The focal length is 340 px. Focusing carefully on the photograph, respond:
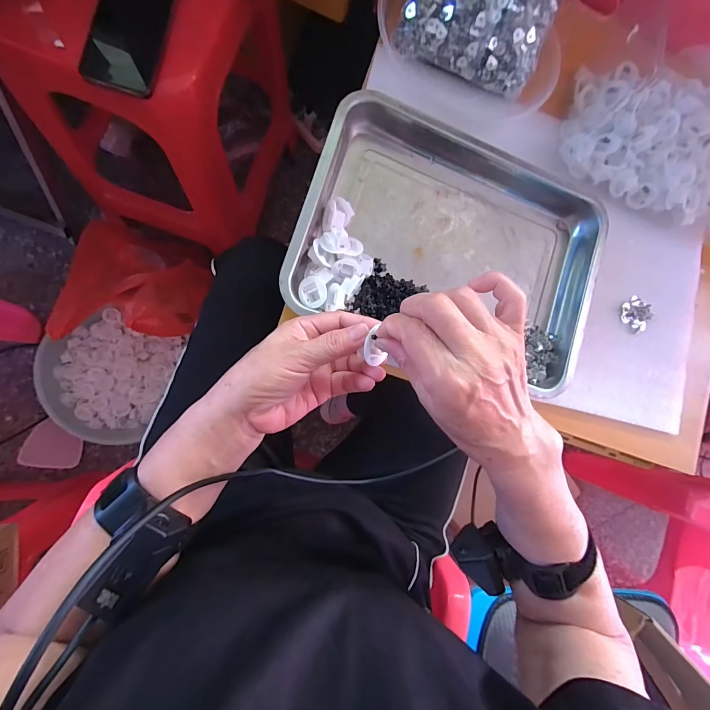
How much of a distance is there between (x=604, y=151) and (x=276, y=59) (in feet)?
2.068

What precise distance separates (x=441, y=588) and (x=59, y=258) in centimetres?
116.0

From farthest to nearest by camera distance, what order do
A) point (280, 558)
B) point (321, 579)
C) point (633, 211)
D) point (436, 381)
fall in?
point (633, 211) → point (280, 558) → point (321, 579) → point (436, 381)

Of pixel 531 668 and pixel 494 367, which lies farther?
pixel 531 668

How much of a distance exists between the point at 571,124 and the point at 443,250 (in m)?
0.260

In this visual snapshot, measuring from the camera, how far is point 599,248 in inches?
17.37

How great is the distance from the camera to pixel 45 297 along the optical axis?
3.037ft

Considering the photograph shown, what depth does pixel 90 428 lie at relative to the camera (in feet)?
2.683

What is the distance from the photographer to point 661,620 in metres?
0.582

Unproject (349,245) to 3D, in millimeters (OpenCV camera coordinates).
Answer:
(-7, -125, 395)

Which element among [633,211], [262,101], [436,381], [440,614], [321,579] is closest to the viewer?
[436,381]

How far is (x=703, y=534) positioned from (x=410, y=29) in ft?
3.212

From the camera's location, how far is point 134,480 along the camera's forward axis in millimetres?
255

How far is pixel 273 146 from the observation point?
32.48 inches

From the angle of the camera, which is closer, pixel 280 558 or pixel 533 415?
pixel 533 415

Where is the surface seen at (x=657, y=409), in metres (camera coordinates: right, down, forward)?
(0.434, 0.079, 0.494)

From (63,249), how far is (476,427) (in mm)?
1122

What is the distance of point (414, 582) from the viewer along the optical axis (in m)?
0.382

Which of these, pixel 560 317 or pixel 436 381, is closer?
pixel 436 381

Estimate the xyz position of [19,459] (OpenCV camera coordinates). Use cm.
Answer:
(-82.9, 25.8, 85.0)

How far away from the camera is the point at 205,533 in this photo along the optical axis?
1.072 feet

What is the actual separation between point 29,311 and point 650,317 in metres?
1.312

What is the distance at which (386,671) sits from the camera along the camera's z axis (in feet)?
0.675
